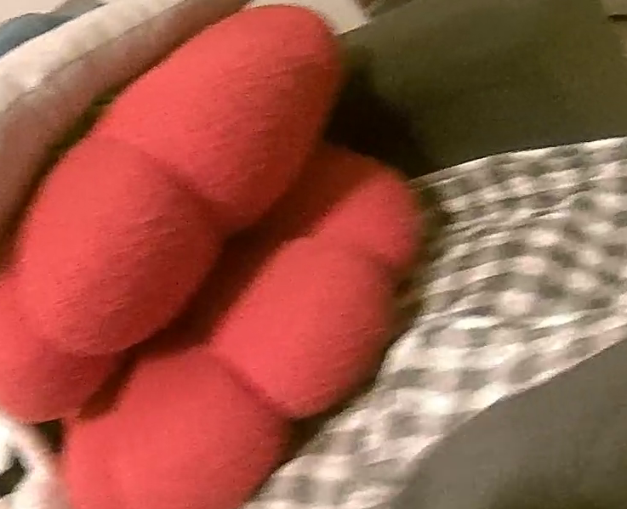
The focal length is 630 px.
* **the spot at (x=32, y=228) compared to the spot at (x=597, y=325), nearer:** the spot at (x=597, y=325)
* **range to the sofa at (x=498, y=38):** 41.0 centimeters
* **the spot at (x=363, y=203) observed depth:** 42.5 centimeters
